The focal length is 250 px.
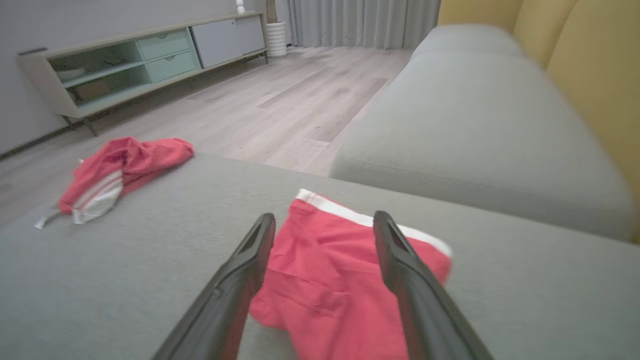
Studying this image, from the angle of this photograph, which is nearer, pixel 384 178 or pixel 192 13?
pixel 384 178

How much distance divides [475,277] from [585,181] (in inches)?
14.30

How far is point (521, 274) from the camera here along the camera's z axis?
24.7cm

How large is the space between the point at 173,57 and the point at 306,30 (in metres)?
2.28

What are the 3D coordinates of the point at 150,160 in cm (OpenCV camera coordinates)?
(-29.4, -6.9, 42.1)

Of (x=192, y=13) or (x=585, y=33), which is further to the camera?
(x=192, y=13)

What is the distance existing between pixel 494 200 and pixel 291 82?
213.3 centimetres

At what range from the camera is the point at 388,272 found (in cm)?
8.8

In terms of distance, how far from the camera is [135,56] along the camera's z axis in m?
1.67

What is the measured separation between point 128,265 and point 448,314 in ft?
1.14

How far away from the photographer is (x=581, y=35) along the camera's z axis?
0.80 meters

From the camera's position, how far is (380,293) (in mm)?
177

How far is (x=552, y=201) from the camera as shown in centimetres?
39.9

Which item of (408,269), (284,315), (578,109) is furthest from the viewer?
(578,109)

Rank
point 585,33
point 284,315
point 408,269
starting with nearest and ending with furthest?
point 408,269 < point 284,315 < point 585,33

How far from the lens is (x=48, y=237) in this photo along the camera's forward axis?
0.34 meters

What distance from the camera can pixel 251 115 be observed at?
1.66m

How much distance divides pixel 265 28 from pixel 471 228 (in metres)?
3.18

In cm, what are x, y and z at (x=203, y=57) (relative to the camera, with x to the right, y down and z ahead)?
(-100.6, -122.9, 209.2)

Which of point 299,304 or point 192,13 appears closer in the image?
point 299,304

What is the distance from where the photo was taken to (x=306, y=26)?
344.9 cm

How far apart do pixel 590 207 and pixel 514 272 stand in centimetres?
28.3

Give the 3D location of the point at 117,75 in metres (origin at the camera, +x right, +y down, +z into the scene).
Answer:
(-1.454, -0.893, 1.707)
